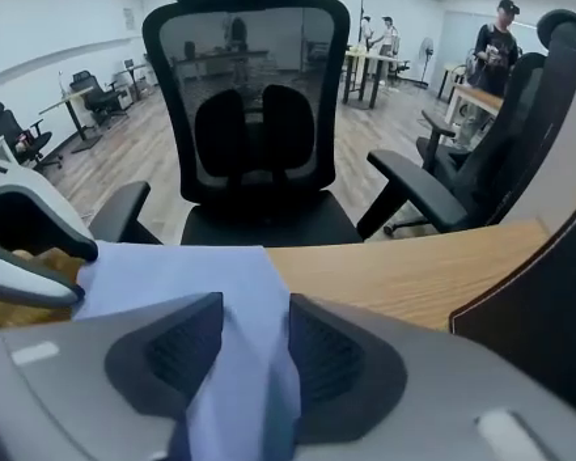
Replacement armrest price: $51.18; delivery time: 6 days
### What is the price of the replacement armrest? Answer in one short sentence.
The replacement armrest costs $51.18.

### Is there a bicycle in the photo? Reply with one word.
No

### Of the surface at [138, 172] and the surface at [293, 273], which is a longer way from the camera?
the surface at [138, 172]

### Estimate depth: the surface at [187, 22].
27.8 cm

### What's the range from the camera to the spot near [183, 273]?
12.7 cm

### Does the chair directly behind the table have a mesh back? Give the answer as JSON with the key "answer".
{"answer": "yes"}

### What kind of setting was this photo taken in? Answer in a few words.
An indoor office-like room

